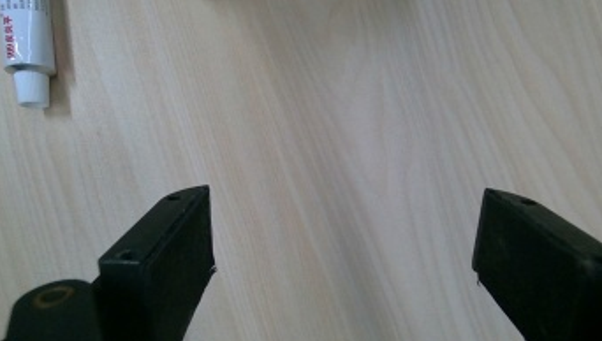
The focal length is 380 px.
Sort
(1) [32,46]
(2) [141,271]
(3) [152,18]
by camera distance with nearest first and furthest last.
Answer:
(2) [141,271]
(1) [32,46]
(3) [152,18]

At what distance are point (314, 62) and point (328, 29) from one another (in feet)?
0.072

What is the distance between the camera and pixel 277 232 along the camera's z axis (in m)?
0.221

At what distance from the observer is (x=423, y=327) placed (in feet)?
0.746

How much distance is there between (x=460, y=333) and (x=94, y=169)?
235 millimetres

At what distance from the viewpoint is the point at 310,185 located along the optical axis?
0.735 ft

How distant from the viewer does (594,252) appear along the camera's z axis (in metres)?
0.067

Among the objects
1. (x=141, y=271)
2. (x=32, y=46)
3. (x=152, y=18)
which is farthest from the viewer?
(x=152, y=18)

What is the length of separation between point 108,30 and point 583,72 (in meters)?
0.290

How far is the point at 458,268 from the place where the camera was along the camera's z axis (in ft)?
0.757

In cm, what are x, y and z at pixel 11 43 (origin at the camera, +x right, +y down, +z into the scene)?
(-14.5, -6.4, 19.4)

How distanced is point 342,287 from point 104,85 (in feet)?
0.584

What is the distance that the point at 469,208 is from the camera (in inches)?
9.16

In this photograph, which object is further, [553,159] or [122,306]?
[553,159]

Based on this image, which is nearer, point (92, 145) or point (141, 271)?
point (141, 271)

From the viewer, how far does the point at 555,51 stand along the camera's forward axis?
240 millimetres

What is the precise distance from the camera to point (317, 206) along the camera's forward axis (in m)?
0.224

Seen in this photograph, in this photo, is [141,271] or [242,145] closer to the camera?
[141,271]

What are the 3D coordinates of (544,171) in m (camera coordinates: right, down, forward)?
(0.153, 0.001, 0.237)

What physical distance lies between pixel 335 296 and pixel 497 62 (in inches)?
6.88

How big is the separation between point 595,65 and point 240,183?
0.777 ft

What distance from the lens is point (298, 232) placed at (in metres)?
0.222

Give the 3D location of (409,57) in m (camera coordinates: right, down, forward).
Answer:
(0.065, -0.069, 0.232)
